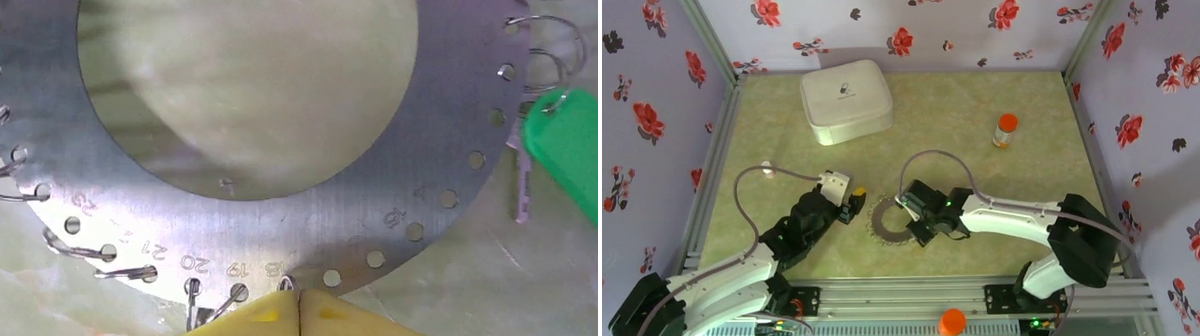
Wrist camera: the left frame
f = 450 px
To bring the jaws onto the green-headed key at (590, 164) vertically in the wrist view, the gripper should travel 1.7 centimeters up.
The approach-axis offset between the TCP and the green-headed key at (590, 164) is 3.4 centimeters.
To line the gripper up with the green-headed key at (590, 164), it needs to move 7.8 centimeters to the right.
